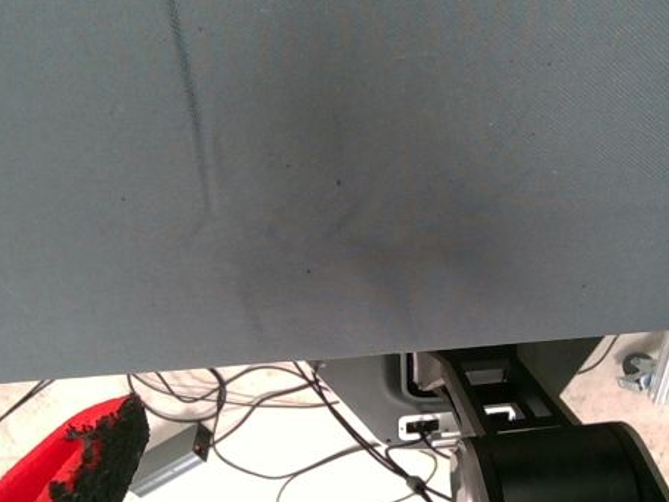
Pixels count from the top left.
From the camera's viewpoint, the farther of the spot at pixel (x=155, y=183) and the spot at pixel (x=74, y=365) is the spot at pixel (x=74, y=365).
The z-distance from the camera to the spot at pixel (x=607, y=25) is 0.185 m.
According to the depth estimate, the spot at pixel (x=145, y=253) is 0.214 m from the camera.
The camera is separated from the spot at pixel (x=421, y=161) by 0.203 m.
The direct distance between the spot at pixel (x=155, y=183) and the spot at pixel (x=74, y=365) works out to 0.087 m.
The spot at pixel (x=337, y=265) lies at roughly 0.220 m from the camera.
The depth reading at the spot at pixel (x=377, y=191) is 0.207 m.
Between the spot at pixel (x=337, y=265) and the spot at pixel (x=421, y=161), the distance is 0.050 m.
